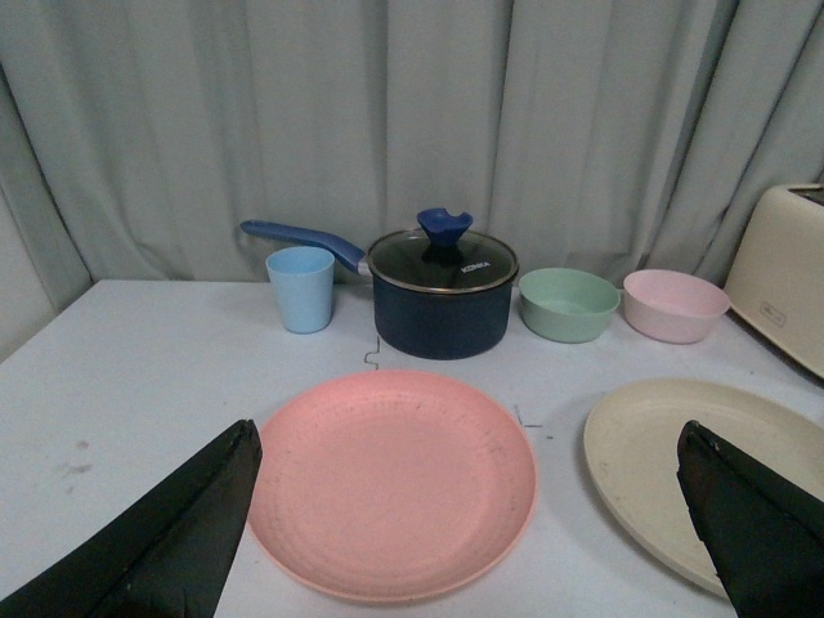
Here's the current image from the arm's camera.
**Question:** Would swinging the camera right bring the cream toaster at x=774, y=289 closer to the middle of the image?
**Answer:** Yes

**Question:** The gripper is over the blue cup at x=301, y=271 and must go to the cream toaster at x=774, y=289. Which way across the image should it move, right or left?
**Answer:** Right

